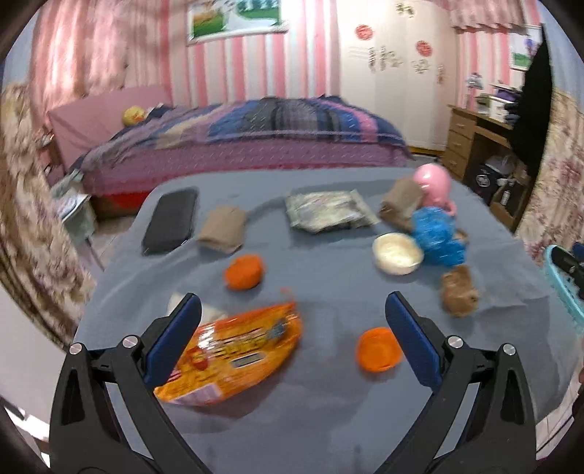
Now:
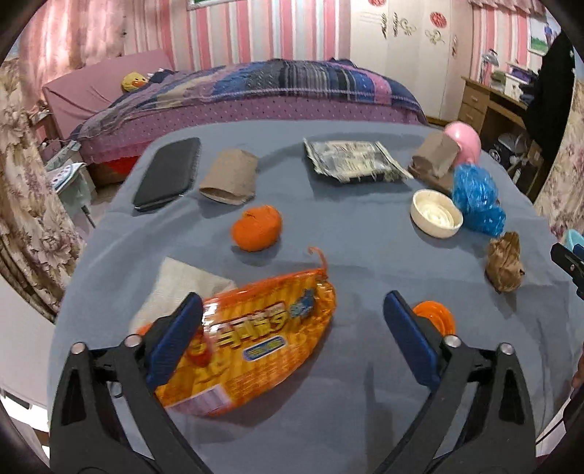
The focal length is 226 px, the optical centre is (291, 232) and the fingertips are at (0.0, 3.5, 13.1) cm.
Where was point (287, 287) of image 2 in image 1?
[265, 317]
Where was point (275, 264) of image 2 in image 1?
[257, 300]
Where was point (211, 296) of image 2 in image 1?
[209, 322]
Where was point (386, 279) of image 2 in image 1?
[344, 311]
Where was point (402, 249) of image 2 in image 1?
[361, 287]
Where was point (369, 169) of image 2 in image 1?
[339, 218]
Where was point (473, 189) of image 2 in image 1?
[430, 230]
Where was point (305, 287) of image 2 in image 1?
[278, 318]
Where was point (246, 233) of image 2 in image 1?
[236, 276]
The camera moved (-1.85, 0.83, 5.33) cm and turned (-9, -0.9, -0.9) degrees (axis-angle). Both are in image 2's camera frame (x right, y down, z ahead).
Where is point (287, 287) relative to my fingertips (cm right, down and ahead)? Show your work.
In image 1: (265, 317)
Lens distortion: too large to triangulate
Depth by eye ≈ 14.4 cm
Right of the camera = (x − centre x) × depth / focal length = (287 − 291) × 14.4 / 226 = -0.3 cm
Down from the camera = (y − centre y) × depth / focal length = (287 − 232) × 14.4 / 226 = 3.5 cm
Offset = (right, down, depth) − fingertips = (-0.3, 3.5, 14.4) − (0.0, 3.5, 13.1) = (-0.3, 0.0, 1.3) cm
Between the fingers? maybe
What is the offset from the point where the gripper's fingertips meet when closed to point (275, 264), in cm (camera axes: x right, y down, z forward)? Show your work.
In image 1: (257, 300)
Lens distortion: small
With the camera's turn undone = (257, 300) rotated by (9, 0.9, 0.9) degrees = (261, 262)
Shift in x = 261 − 275 = -14 px
Pixels from centre = 261 − 291 = -30 px
Depth = (focal length × move right − pixels from centre × move ahead) / shift = (226 × (-1.85) − (-30) × 5.33) / (-14) = (-418.1 − (-159.9)) / (-14) = -258.2 / (-14) = 18.4 cm
Right of the camera = (x − centre x) × depth / focal length = (275 − 291) × 18.4 / 226 = -1.3 cm
Down from the camera = (y − centre y) × depth / focal length = (264 − 232) × 18.4 / 226 = 2.6 cm
Offset = (right, down, depth) − fingertips = (-1.3, 2.6, 18.4) − (0.0, 3.5, 13.1) = (-1.3, -0.9, 5.3) cm
Between the fingers? no
